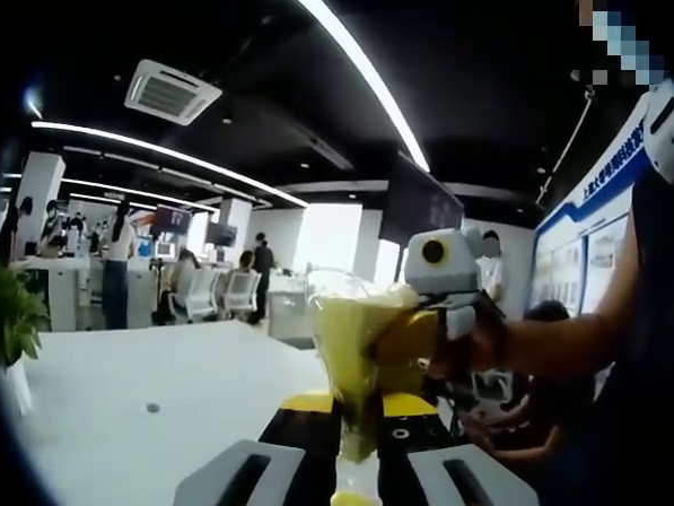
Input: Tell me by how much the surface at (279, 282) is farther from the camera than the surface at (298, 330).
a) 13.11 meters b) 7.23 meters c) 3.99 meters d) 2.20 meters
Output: d)
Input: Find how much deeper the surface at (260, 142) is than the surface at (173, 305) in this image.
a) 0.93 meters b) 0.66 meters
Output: a)
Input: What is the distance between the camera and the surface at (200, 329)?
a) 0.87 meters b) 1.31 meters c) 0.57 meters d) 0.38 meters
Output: a)
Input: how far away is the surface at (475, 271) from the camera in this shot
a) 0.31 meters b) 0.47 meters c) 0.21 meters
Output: c)
